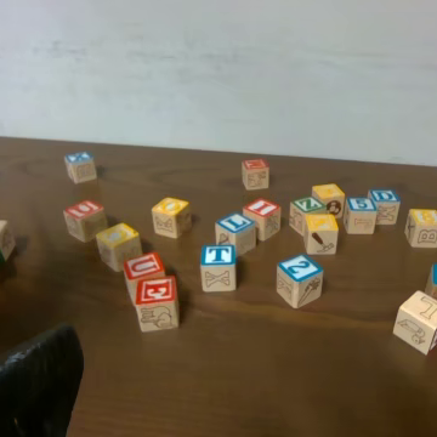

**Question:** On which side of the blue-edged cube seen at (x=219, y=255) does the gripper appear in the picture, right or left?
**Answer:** right

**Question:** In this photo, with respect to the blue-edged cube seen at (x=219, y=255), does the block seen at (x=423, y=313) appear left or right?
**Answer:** right

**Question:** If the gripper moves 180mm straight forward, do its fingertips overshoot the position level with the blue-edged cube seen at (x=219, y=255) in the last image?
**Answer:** nope

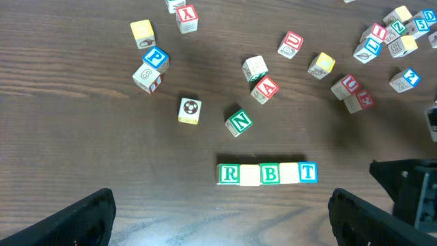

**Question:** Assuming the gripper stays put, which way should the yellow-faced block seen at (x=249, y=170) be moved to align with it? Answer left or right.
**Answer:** left

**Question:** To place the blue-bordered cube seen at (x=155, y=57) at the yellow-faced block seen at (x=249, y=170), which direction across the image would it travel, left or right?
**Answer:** right

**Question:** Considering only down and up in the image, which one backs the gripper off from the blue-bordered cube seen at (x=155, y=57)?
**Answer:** down

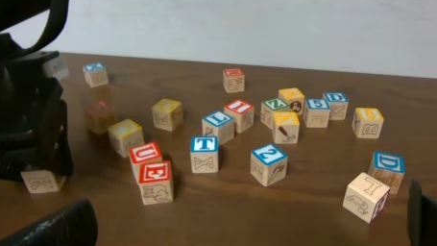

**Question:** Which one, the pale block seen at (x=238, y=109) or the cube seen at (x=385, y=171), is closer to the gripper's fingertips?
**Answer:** the cube

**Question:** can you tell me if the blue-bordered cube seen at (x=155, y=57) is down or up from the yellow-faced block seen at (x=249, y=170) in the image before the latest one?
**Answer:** up

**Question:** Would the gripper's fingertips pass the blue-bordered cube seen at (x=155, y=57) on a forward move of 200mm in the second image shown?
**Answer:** nope

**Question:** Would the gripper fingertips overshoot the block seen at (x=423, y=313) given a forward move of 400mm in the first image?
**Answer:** yep

